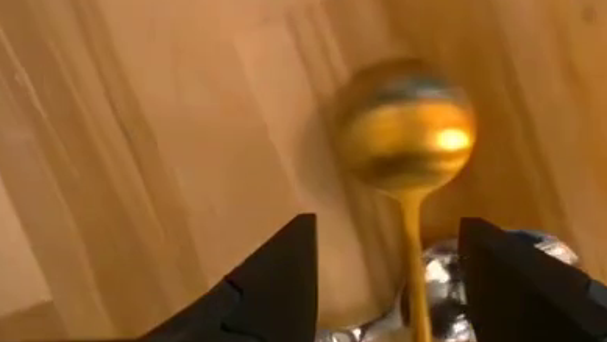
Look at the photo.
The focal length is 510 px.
how about point (518,80), is it farther than 0.3m from the camera
Options: Yes | No
-> No
Less than 0.08m from the camera: is that where the gold spoon at (403,136) is?
Options: No | Yes
-> No
The silver spoon bowl at (447,289) — depth?
Options: 0.090m | 0.031m | 0.152m | 0.053m
-> 0.152m
Compute the norm of the vector from the gold spoon at (403,136) to point (592,264).
Options: 0.108m | 0.160m | 0.074m | 0.050m
-> 0.074m
Which of the two, point (509,260) or point (445,174), is further from the camera?
Options: point (445,174) | point (509,260)
-> point (445,174)
Along the viewing direction, how far away is point (8,88)?
Options: 0.096m | 0.291m | 0.505m | 0.167m
-> 0.167m
What's the depth to point (592,264)?
Options: 0.150m | 0.068m
-> 0.150m
Depth reading at point (428,292)?
Options: 0.154m | 0.223m
-> 0.154m
